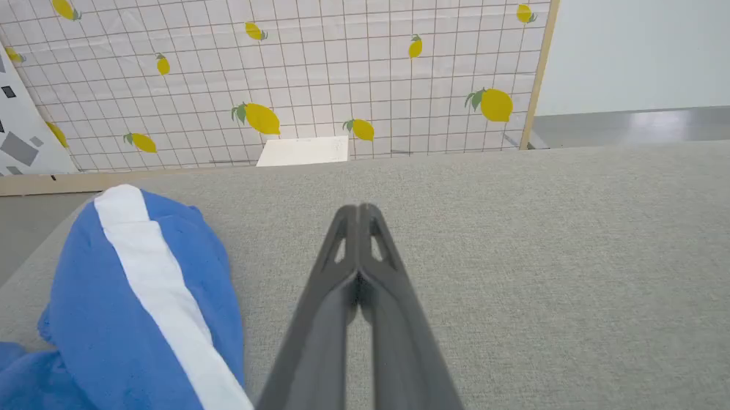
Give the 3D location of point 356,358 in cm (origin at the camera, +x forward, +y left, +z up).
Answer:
(22.3, 0.6, -9.4)

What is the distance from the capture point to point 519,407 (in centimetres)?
20.0

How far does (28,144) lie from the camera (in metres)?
0.892

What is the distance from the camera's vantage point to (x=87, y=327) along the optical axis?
0.592 ft

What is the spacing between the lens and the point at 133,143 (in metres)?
0.909

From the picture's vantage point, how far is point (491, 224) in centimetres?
31.3

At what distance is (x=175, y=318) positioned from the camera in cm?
20.4

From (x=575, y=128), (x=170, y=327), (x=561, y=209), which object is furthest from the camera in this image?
(x=575, y=128)

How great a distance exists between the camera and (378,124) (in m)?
0.900

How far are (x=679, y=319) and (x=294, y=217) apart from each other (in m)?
0.292

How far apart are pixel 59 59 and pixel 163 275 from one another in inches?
34.47

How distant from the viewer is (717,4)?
2.956 feet

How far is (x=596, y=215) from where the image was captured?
1.037 feet

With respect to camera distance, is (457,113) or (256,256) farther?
(457,113)

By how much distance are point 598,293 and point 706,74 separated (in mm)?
1204

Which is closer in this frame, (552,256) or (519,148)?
(552,256)

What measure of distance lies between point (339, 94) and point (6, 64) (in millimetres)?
792

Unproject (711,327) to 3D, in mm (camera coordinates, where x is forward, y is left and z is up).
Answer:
(228, -216, -77)

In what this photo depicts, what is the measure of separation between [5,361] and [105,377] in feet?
0.378

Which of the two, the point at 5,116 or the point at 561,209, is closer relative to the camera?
the point at 561,209

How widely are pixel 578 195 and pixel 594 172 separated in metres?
0.056

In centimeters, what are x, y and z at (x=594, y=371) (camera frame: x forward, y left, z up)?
(21.2, -13.1, -9.6)

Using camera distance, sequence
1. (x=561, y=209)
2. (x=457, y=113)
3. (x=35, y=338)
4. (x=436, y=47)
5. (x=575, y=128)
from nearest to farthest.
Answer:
(x=35, y=338) < (x=561, y=209) < (x=436, y=47) < (x=457, y=113) < (x=575, y=128)
